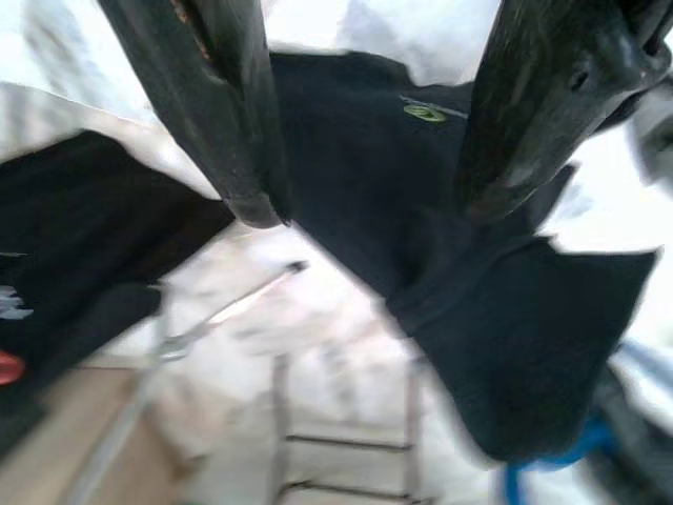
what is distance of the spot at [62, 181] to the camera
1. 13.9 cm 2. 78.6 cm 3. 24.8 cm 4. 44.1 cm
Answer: 2.
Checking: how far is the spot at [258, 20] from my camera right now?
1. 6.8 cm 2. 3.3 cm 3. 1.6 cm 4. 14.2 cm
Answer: 1.
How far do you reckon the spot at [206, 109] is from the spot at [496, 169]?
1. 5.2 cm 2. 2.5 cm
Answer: 1.
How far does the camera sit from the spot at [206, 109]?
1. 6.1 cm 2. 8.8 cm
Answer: 1.
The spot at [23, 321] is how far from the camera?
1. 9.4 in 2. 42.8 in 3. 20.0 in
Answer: 3.
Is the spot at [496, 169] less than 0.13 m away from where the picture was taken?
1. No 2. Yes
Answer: 2.
